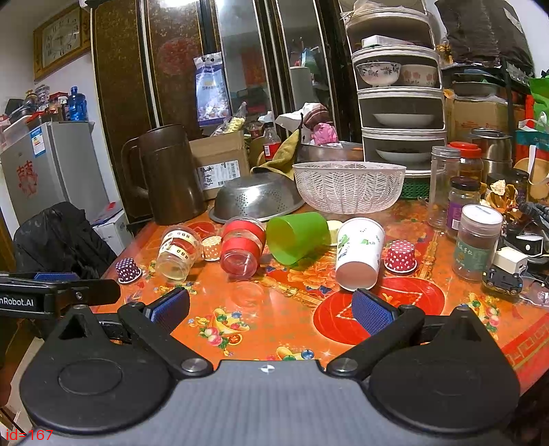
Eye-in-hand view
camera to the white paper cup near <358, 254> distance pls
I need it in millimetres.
~277 millimetres.
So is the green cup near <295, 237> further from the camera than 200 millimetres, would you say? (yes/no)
Yes.
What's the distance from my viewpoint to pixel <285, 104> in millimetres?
~1149 millimetres.
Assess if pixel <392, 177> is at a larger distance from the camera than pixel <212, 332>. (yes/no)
Yes.
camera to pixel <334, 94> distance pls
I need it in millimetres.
~1128 millimetres.
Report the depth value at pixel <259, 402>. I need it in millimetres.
~45 millimetres.
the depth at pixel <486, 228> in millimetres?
~226 millimetres.
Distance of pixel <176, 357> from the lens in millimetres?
~58 millimetres.
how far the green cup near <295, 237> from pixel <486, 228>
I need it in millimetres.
~257 millimetres.
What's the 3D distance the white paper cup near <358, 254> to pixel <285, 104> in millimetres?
~1080 millimetres.
